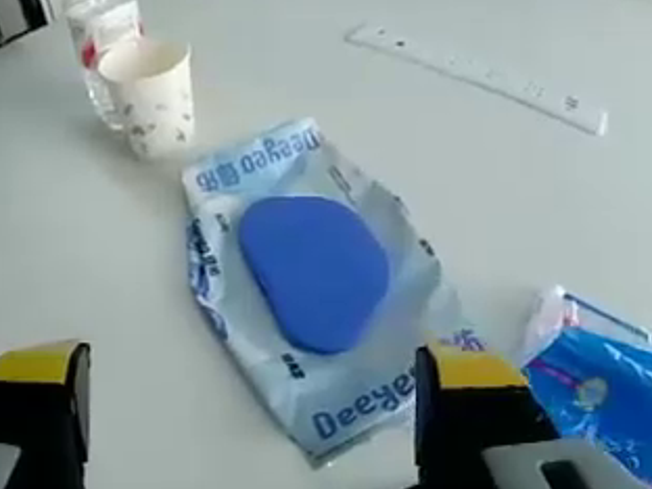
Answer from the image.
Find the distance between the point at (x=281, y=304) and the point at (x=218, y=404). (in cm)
Estimated: 6.2 cm.
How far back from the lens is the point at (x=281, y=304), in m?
It's 0.231 m away.
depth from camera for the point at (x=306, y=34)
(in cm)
It's about 46.2 cm away.
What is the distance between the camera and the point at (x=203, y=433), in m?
Its depth is about 0.194 m.
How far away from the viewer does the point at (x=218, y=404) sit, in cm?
It's about 20.5 cm away.
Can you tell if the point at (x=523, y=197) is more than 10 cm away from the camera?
yes
